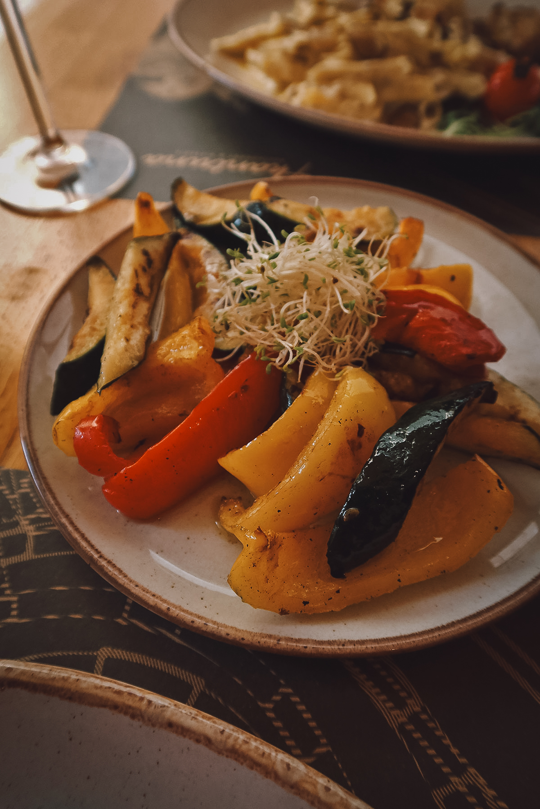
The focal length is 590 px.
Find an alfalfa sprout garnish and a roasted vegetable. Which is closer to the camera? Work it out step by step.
Alfalfa sprout garnish: at (299, 296), depth ≈ 30.1 cm
Roasted vegetable: at (400, 564), depth ≈ 22.4 cm
Comparison: 22.4 < 30.1
Closer: roasted vegetable
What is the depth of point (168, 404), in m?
0.276
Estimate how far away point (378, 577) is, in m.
0.220
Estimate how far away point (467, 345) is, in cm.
26.6
